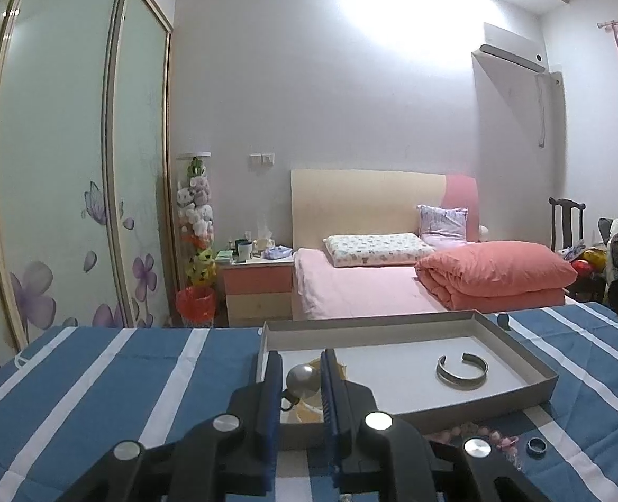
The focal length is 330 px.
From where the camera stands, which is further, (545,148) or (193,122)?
(545,148)

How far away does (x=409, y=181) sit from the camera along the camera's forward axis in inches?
89.62

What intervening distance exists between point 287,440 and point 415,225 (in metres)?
2.255

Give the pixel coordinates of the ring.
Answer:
(537,447)

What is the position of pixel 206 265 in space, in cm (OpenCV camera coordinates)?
(-67.0, 8.7, 206.3)

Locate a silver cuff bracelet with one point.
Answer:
(463, 373)

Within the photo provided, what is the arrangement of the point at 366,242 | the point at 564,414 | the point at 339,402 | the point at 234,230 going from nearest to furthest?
1. the point at 339,402
2. the point at 564,414
3. the point at 366,242
4. the point at 234,230

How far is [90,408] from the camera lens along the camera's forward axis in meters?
0.269

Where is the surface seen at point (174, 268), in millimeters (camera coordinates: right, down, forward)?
(-977, 118, 2233)

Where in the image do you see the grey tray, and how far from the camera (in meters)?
[536,367], 0.301 meters

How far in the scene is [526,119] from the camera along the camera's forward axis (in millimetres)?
2336

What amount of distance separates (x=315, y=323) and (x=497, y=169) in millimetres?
2651

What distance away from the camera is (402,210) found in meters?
2.298

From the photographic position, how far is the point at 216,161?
2.180 m

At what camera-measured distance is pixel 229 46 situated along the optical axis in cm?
201.9

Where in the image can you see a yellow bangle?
(311, 412)

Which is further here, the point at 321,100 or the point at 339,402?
the point at 321,100

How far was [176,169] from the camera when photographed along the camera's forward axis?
6.742 ft

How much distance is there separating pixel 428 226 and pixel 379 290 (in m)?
0.951

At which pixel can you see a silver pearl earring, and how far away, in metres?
(301, 379), 0.115 metres

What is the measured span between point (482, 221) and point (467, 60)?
1.417 m

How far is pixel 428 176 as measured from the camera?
7.494 feet
